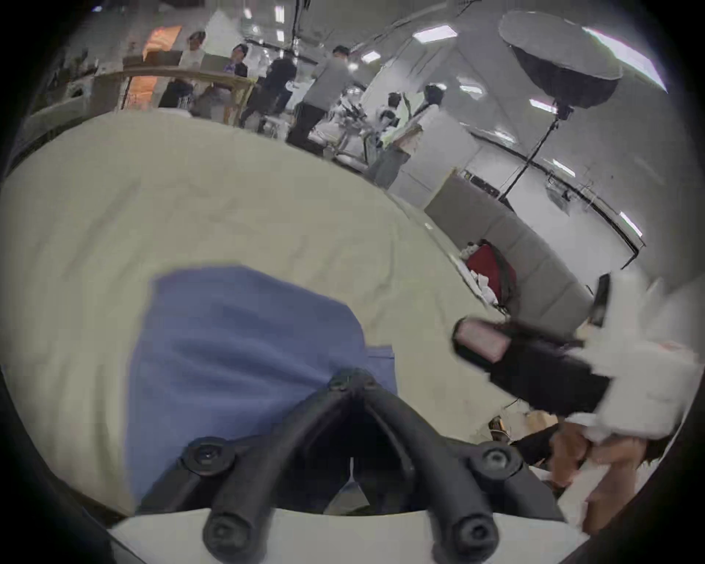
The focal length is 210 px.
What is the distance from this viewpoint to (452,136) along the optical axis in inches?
98.56

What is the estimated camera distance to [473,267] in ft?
2.761

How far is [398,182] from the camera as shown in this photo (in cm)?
305.0

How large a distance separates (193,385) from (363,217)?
54.3 cm

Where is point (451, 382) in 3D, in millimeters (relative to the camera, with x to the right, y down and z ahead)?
(151, 154, 276)

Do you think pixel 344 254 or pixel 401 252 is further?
pixel 401 252

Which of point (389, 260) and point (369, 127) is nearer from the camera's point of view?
point (389, 260)

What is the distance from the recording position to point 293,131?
9.135 feet

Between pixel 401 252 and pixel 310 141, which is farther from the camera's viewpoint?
pixel 310 141

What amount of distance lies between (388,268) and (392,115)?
9.547 ft

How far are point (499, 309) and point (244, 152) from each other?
1071 mm

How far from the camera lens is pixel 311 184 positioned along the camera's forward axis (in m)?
0.547

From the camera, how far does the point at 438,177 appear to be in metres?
3.027

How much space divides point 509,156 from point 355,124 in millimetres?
6018

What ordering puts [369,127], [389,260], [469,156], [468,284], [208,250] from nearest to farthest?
[208,250], [389,260], [468,284], [369,127], [469,156]

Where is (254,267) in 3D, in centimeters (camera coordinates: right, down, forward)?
(-11.9, -1.8, 23.5)

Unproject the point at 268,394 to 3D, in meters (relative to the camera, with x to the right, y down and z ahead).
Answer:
(-0.059, 0.078, 0.126)

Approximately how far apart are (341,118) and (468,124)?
603.9cm

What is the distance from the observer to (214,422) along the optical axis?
0.309 ft

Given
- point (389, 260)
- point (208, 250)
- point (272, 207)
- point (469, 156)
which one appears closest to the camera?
point (208, 250)

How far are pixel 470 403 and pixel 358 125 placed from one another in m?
3.491

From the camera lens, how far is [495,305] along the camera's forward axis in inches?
28.13

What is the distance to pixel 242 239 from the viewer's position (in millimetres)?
257
